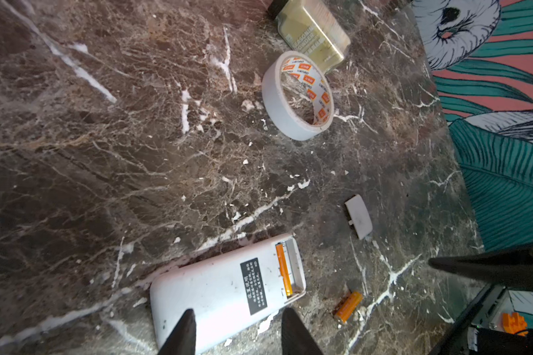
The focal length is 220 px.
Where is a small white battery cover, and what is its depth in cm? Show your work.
Location: (360, 218)
Edge pixels: (351, 198), (365, 236)
Span in pixels = sqrt((365 - 351)^2 + (236 - 198)^2) = 40 px
Physical span ≈ 5.0 cm
Depth = focal length * physical span / span in pixels = 220 * 5.0 / 40 = 27.5 cm
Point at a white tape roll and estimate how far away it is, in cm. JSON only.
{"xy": [293, 64], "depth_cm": 26.5}
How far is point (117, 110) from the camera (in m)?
0.168
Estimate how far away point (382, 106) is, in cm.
39.5
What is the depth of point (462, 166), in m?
0.592
